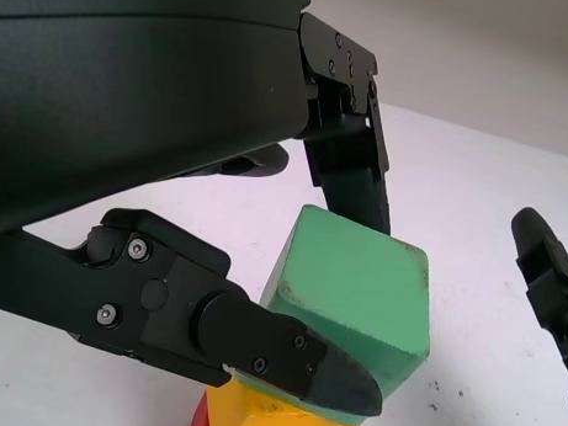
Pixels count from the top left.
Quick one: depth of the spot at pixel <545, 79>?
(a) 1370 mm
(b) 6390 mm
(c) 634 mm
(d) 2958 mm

c

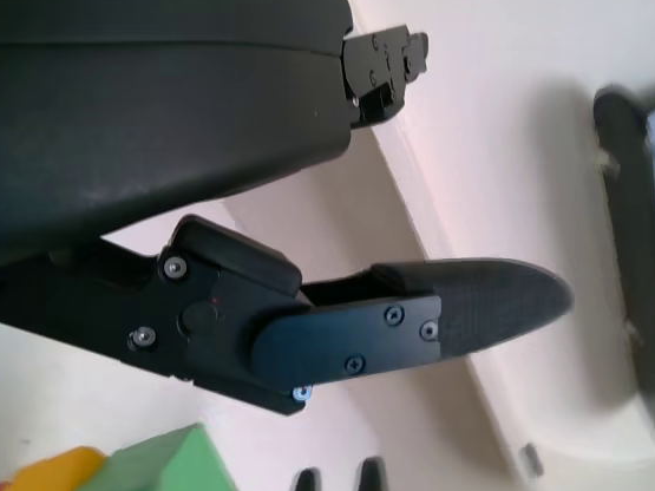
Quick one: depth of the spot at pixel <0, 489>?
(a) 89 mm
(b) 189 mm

b

